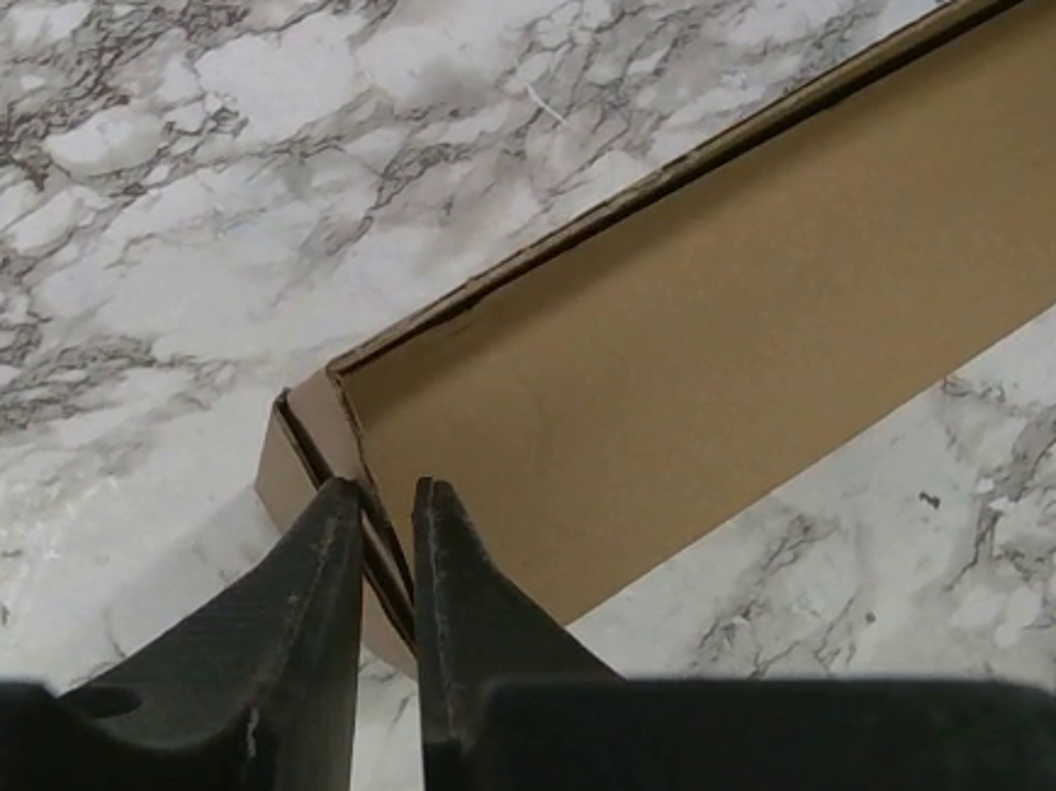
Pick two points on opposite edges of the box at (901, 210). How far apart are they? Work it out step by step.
Real span ≈ 6.3 cm
Endpoints: (823, 76), (983, 349)
Span in pixels = √((983 - 823)² + (349 - 76)²) = 316 px
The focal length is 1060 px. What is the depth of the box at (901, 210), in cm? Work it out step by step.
Depth = focal length × real span / span in pixels = 1060 × 6.3 / 316 = 21.1 cm
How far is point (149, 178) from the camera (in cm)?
37.0
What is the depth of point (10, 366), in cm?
35.2
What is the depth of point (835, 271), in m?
0.205
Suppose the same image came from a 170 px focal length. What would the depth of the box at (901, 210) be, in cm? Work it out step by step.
Depth = focal length × real span / span in pixels = 170 × 6.3 / 316 = 3.4 cm
